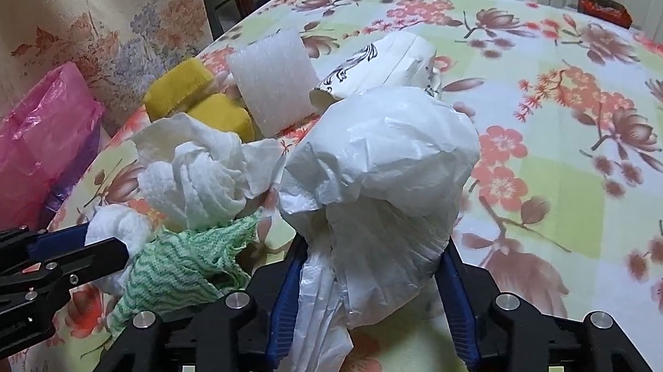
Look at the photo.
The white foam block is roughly 0.05 m across.
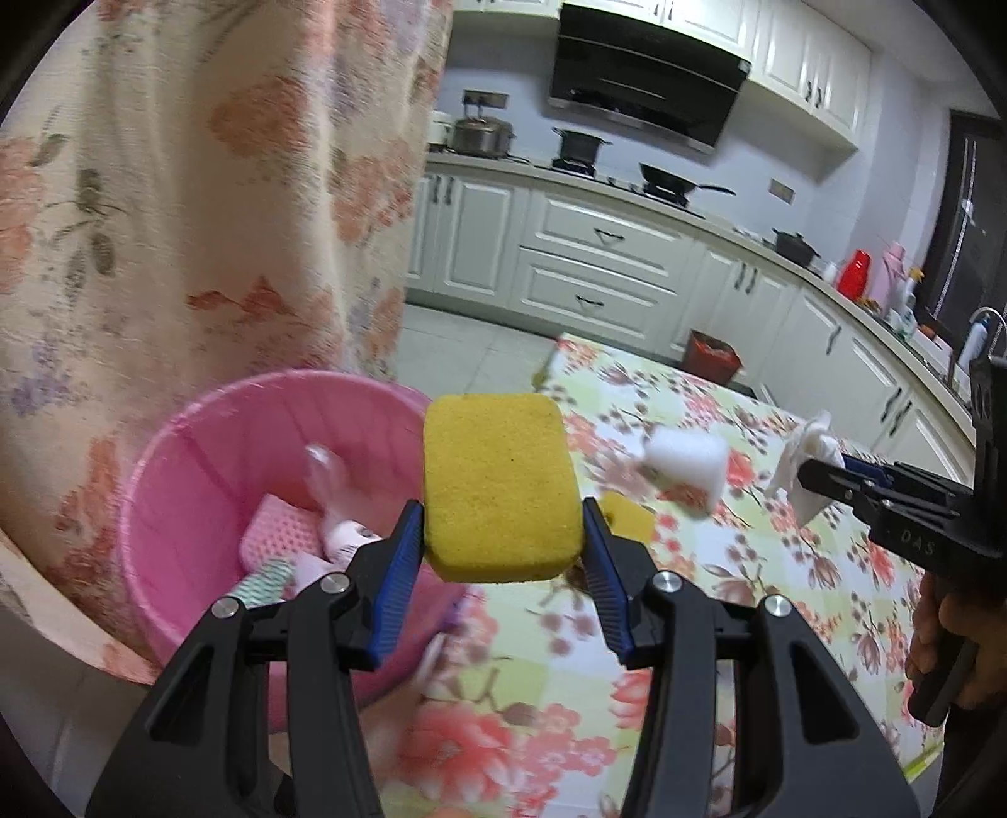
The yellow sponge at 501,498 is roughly 0.05 m across.
